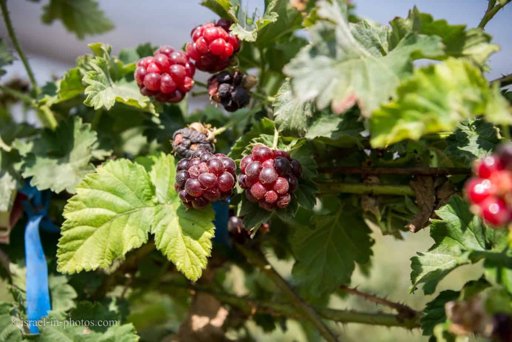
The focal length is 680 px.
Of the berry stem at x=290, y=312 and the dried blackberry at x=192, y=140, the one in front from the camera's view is the dried blackberry.
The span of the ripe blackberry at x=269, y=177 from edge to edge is 2.4 cm.
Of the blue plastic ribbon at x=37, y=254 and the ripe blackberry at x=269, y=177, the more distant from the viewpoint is the blue plastic ribbon.
